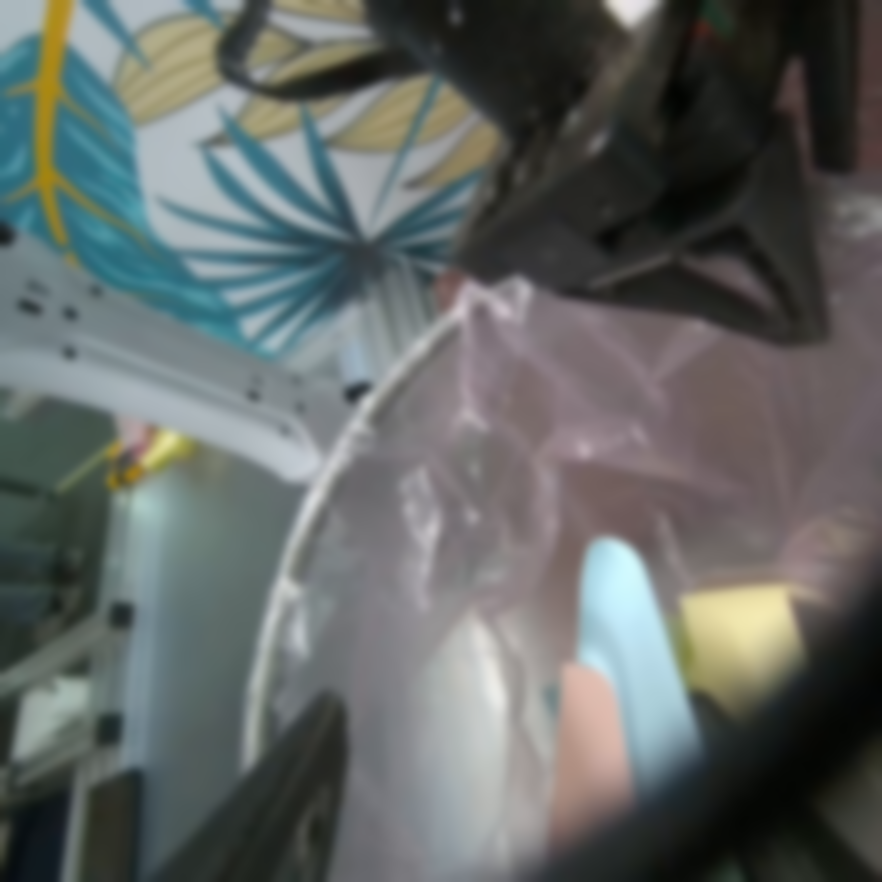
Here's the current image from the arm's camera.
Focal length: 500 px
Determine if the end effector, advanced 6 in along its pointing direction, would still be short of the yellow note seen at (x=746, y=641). nope
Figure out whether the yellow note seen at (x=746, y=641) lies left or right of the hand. right
